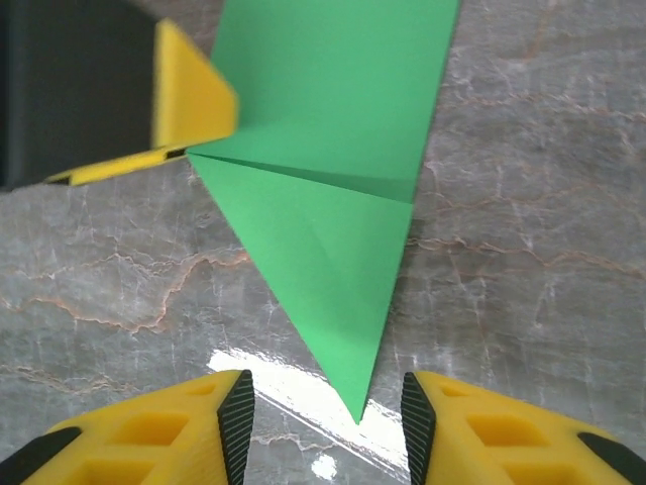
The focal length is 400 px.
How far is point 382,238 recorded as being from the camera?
0.162m

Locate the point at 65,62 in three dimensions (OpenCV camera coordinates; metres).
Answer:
(-0.066, -0.045, 0.098)

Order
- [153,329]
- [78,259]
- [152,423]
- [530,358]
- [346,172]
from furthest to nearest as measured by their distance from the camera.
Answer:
1. [78,259]
2. [153,329]
3. [346,172]
4. [530,358]
5. [152,423]

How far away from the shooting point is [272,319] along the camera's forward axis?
0.599 feet

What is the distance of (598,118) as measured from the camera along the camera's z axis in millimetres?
146

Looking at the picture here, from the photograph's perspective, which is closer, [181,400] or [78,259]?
[181,400]

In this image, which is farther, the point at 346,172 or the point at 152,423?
the point at 346,172

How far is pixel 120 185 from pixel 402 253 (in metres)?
0.159

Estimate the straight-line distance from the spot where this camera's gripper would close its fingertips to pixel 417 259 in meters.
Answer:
0.084

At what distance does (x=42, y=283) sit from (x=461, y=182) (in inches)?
9.42

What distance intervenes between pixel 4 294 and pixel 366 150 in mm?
238

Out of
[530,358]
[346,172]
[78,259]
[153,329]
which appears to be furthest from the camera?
[78,259]

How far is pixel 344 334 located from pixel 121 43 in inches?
5.04

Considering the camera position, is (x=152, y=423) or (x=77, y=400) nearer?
(x=152, y=423)

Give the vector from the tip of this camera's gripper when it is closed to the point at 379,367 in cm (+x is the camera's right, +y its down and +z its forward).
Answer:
(2.1, 1.9, 7.2)

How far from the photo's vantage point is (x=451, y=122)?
16.3 centimetres

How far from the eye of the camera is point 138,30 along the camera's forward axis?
4.16 inches

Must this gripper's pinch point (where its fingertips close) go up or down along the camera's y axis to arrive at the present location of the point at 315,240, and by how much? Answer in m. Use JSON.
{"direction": "up", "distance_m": 0.034}

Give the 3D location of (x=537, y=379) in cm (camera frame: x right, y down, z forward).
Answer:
(7.9, 5.3, 14.7)

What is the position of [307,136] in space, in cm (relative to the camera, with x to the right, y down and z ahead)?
(-0.9, -4.6, 17.8)

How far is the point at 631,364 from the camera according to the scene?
0.138 m

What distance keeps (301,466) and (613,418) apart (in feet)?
0.406

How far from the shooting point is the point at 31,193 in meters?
0.239

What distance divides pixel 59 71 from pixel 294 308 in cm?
11.6

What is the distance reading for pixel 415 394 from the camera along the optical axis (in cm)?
8.2

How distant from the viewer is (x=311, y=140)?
178 mm

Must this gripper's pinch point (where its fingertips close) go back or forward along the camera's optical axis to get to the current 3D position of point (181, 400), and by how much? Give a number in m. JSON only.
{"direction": "back", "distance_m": 0.020}
